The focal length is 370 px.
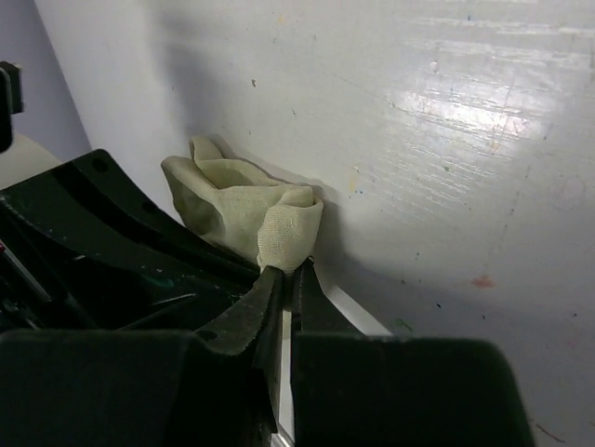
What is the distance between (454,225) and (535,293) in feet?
0.076

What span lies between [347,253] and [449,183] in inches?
2.10

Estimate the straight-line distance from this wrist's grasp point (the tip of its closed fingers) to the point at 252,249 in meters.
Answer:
0.025

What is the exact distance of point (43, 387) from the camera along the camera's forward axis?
0.101ft

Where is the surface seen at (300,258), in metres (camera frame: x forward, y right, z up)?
(0.135, -0.002, -0.014)

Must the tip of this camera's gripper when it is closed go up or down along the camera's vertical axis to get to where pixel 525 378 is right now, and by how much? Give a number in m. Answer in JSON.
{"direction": "down", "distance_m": 0.022}

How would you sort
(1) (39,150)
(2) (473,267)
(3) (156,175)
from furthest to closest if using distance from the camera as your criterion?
(3) (156,175)
(1) (39,150)
(2) (473,267)

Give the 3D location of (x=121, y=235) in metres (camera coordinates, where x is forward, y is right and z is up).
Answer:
(0.162, -0.082, -0.006)

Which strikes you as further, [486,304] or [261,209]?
[261,209]

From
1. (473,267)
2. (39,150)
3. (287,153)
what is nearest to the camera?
(473,267)

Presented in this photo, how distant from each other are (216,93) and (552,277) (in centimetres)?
14.4

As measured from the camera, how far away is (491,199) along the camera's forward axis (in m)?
0.081

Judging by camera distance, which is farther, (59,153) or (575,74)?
(59,153)

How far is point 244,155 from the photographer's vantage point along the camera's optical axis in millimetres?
166

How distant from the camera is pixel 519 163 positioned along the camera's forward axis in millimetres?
73

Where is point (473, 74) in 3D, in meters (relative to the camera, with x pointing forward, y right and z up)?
(0.073, 0.034, 0.030)

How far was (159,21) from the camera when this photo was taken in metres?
0.181

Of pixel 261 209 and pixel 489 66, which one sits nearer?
pixel 489 66

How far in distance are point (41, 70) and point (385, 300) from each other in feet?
2.001

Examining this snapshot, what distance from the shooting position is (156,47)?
0.647 ft

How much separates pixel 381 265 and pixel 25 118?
0.619 metres

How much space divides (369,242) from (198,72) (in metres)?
0.115

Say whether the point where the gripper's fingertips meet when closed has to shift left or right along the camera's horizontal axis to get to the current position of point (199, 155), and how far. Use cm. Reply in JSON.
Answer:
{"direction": "left", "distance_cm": 4.5}

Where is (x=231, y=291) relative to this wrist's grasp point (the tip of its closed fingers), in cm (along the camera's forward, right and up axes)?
(0.9, -2.6, -1.2)

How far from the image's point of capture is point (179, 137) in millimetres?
223

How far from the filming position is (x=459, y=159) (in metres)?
0.083

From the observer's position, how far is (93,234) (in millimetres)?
157
